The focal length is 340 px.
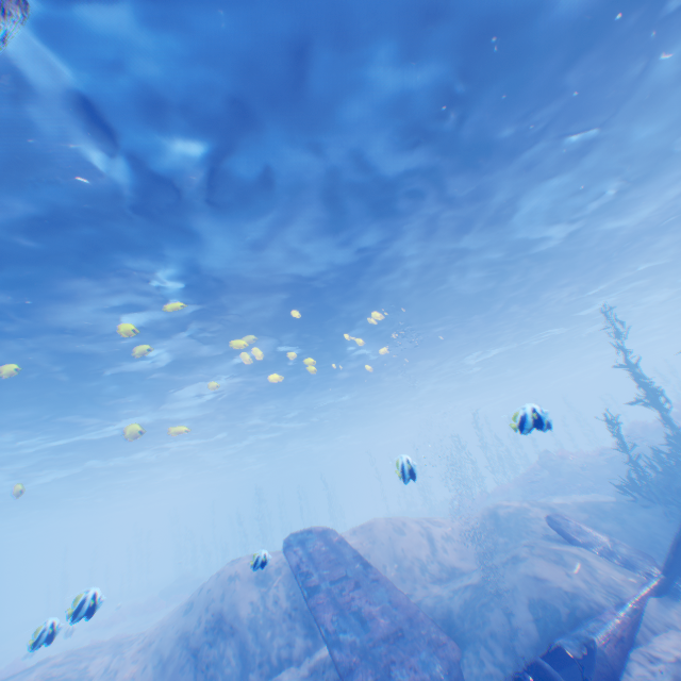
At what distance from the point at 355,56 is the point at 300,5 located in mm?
1451

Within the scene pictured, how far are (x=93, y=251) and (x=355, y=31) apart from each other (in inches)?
355

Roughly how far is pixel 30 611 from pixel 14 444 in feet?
214

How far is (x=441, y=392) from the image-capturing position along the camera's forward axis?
142ft

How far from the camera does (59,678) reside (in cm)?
1013

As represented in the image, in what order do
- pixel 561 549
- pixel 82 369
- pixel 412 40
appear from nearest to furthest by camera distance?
pixel 412 40
pixel 561 549
pixel 82 369

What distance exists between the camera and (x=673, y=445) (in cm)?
1309

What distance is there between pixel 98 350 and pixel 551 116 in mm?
18749

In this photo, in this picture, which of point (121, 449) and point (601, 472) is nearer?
point (601, 472)

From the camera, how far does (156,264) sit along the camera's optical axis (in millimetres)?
11164

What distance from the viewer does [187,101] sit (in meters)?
7.22

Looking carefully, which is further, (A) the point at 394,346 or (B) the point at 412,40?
(A) the point at 394,346

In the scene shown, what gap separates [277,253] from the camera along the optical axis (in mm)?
12195

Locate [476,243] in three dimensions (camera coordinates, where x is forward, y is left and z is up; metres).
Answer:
(14.86, -5.92, 4.25)

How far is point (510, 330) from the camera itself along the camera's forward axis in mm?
27438

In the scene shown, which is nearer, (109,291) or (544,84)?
(544,84)

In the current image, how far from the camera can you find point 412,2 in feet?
21.9

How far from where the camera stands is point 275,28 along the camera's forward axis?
6.50 metres

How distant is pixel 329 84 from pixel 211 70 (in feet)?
8.19

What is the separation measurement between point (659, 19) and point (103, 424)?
30887mm

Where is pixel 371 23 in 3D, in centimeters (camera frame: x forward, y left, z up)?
(682, -63, 634)

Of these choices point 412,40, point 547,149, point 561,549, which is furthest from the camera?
point 547,149

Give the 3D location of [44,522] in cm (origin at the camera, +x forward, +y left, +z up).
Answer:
(5706, 4966, -3058)
